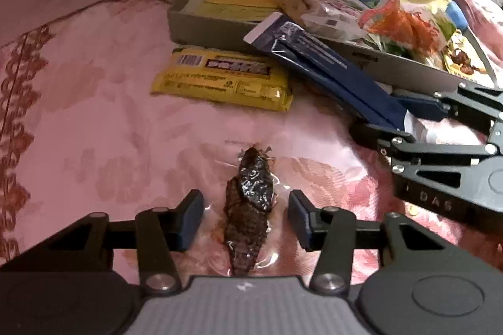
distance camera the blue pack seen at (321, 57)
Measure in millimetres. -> 210 millimetres.
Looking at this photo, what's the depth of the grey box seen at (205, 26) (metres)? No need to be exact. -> 0.25 metres.
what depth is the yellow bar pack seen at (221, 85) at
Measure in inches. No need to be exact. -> 8 inches.
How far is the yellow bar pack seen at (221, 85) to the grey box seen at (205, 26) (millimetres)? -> 74 millimetres.
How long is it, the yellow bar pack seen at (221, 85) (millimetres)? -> 106 millimetres.
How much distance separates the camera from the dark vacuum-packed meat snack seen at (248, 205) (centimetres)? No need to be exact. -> 15 centimetres.
